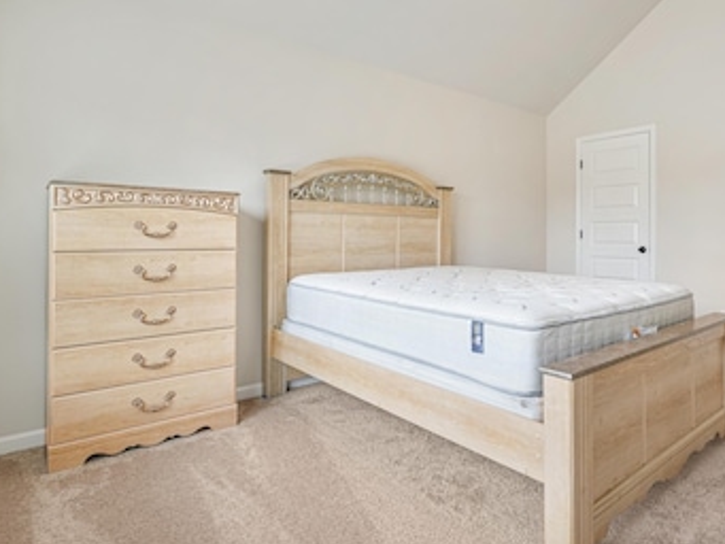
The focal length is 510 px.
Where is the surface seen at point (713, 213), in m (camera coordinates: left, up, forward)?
(-2.70, 0.45, 3.46)

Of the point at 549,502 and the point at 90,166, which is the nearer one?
the point at 549,502

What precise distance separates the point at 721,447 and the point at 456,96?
305 centimetres

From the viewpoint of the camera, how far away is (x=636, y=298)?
1899 mm

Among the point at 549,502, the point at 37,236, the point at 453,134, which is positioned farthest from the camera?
the point at 453,134

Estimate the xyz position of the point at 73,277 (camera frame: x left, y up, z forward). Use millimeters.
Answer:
(1135, -2, 2311)

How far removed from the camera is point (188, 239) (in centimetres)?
253

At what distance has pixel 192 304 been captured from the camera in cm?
257

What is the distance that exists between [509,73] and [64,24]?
2963 millimetres

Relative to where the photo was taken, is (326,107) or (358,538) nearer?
(358,538)

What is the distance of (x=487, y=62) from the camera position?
148 inches

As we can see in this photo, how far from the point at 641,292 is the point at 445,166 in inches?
90.1

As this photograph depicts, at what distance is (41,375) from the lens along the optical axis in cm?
267

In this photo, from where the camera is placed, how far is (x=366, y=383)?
2.27m

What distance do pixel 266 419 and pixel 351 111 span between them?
2.03 meters

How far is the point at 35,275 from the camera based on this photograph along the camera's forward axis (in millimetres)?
2615

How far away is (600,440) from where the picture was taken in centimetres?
146

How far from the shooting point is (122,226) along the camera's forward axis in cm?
238

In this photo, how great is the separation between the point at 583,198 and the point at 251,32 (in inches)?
121

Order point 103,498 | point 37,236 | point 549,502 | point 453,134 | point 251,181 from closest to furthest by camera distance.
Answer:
point 549,502 < point 103,498 < point 37,236 < point 251,181 < point 453,134

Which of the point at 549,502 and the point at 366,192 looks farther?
the point at 366,192

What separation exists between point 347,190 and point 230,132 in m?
0.82

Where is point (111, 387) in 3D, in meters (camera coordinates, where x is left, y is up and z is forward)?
(1.02, -0.47, 2.43)
